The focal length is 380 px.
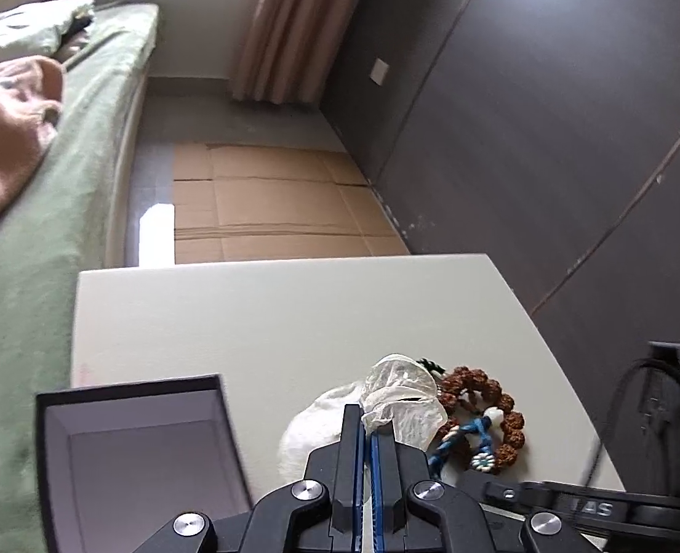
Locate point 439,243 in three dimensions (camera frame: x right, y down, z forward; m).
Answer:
(0.276, -0.095, 1.031)

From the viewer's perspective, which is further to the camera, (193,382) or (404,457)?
(193,382)

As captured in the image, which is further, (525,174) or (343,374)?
(525,174)

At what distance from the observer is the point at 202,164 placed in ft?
3.775

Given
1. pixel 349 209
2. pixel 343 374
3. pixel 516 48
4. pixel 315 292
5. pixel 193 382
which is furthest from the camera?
pixel 349 209

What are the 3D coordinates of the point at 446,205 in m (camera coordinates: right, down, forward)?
(0.289, -0.199, 1.001)

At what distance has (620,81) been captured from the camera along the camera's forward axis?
0.513 m

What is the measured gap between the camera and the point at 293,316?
11.66 inches

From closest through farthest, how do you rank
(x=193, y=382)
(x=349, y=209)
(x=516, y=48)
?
1. (x=193, y=382)
2. (x=516, y=48)
3. (x=349, y=209)

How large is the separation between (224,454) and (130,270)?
16.6 centimetres

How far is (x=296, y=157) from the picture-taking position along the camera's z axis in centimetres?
134.7

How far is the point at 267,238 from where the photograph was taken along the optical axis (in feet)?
3.291

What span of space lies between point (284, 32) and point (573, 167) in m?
1.213

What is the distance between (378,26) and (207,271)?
137.8 centimetres

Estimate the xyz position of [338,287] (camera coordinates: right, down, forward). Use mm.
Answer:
(-2, 9, 334)

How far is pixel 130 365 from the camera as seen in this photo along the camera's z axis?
222 millimetres

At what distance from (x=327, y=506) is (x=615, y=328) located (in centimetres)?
71.9

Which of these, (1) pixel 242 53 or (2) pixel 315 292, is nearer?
(2) pixel 315 292

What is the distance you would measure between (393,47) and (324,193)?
0.598 m

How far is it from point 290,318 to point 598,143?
684mm

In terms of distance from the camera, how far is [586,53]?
0.565 m

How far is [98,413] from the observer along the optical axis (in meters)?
0.164

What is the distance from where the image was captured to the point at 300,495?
0.073 meters
